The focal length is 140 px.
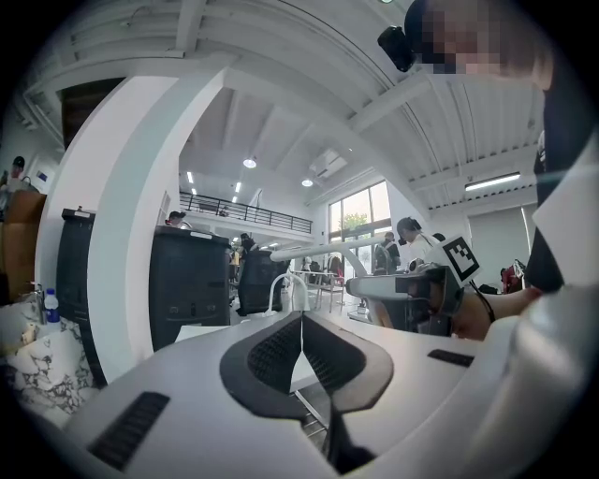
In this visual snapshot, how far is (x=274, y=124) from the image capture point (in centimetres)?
414.1

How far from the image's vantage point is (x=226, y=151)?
16.875 ft

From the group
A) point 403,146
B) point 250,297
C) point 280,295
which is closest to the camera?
point 250,297

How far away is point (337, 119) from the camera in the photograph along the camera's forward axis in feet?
4.138

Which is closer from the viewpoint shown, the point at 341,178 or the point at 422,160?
the point at 422,160

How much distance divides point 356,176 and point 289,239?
419.3cm

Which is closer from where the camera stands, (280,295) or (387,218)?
(280,295)

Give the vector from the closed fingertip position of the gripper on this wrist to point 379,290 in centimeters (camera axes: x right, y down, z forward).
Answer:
(9.2, 1.2, 4.8)

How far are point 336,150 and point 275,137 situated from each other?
2.384 m

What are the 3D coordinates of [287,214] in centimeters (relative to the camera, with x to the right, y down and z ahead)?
(-62.2, -125.6, 719.3)

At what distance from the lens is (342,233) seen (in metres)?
6.385

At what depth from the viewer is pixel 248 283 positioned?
3.944ft

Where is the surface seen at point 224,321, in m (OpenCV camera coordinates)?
(-0.528, 0.577, 0.835)

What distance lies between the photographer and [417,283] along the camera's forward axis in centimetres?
13.9

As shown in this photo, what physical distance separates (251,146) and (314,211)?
460.3cm

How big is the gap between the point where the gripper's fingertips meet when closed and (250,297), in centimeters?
127.8

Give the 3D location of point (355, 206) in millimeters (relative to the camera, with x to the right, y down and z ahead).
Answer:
(2474, -1466, 5990)

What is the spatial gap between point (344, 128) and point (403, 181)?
174.7cm

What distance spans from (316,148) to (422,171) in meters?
4.051

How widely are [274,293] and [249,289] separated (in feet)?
0.900

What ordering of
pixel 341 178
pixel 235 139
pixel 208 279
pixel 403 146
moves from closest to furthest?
pixel 208 279 → pixel 403 146 → pixel 235 139 → pixel 341 178

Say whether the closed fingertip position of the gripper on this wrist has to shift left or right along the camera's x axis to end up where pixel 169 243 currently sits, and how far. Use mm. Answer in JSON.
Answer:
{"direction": "left", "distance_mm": 749}

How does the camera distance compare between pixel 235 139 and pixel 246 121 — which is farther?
pixel 235 139

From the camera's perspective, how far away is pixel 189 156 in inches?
181.68

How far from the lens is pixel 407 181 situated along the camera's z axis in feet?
7.726

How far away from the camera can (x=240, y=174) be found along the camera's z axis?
591.3 centimetres

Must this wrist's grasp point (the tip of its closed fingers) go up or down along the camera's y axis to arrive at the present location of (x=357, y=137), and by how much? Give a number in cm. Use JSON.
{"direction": "up", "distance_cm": 129.0}
